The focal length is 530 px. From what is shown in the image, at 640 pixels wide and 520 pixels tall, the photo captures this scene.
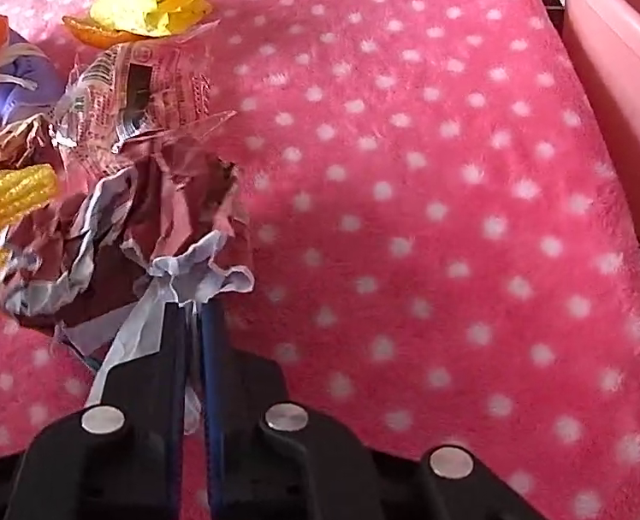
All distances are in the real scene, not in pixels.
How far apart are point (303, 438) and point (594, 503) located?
0.088 metres

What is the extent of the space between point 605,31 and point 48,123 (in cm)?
22.3

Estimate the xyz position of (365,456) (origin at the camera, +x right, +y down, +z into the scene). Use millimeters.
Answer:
(8, 30, 77)

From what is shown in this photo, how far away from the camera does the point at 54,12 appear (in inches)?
10.25

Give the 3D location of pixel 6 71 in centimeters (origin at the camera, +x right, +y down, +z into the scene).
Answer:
(-14.4, -8.7, 20.2)

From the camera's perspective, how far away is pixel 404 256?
0.160 metres

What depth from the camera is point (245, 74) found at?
0.692ft

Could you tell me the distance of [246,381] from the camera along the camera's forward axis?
9.5 cm

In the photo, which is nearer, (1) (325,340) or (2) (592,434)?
(2) (592,434)

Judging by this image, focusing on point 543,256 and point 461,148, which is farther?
point 461,148

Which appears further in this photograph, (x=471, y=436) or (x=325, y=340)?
(x=325, y=340)

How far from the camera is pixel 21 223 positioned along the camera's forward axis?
0.134m

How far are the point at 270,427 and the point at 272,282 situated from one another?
0.085 metres

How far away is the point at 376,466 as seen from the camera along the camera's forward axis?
0.271 feet

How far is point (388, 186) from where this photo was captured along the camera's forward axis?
0.173m

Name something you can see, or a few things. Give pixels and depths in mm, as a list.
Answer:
- crumpled brown-and-white paper wad (131, 239): 136 mm

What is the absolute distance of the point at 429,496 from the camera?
7.2cm

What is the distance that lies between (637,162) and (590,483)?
13.7 cm
